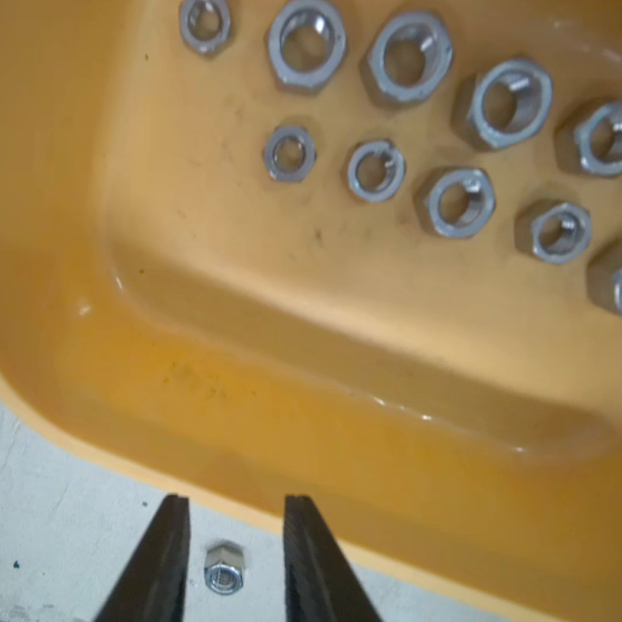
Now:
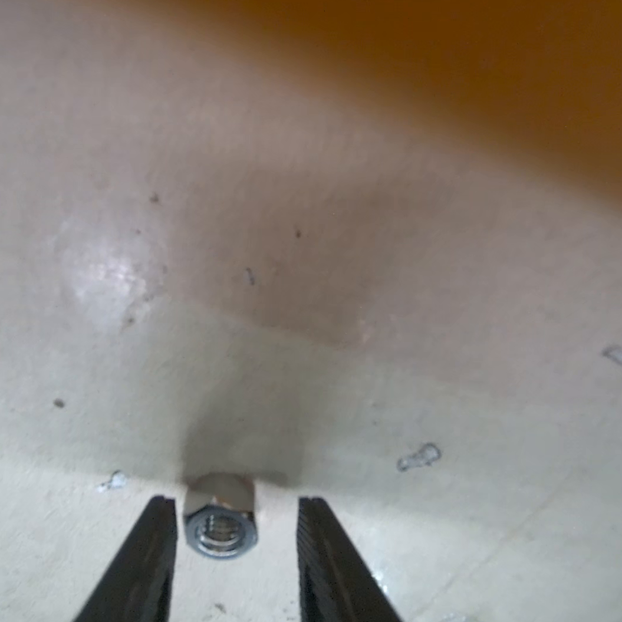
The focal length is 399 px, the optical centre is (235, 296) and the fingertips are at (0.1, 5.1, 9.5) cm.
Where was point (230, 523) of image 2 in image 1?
[229, 575]
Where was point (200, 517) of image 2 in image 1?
[213, 570]
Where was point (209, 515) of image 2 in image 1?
[217, 569]
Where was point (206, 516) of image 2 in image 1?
[216, 569]
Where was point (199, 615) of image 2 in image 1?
out of view
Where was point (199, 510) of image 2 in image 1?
[212, 565]
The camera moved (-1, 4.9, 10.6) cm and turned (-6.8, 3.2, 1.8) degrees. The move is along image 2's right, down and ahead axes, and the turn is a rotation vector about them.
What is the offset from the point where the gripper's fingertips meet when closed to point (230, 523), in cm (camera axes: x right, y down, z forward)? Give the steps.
Match in image 1: (229, 575)
Lens distortion: small, but non-square pixels can throw off triangulation
Estimated depth: about 10.1 cm
Right of the camera: about -0.1 cm
Down from the camera: about 5.4 cm
From the fingertips = (right, down, depth) - fingertips = (-0.1, 5.4, 10.1) - (0.1, 5.1, 9.5) = (-0.2, 0.3, 0.6) cm
Between the fingers? yes
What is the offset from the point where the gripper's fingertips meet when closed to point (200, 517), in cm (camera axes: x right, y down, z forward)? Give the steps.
Match in image 1: (213, 570)
Lens distortion: small, but non-square pixels can throw off triangulation
Estimated depth: about 9.8 cm
Right of the camera: about -0.9 cm
Down from the camera: about 5.1 cm
From the fingertips = (right, down, depth) - fingertips = (-0.9, 5.1, 9.8) - (0.1, 5.1, 9.5) = (-1.0, 0.0, 0.3) cm
Between the fingers? yes
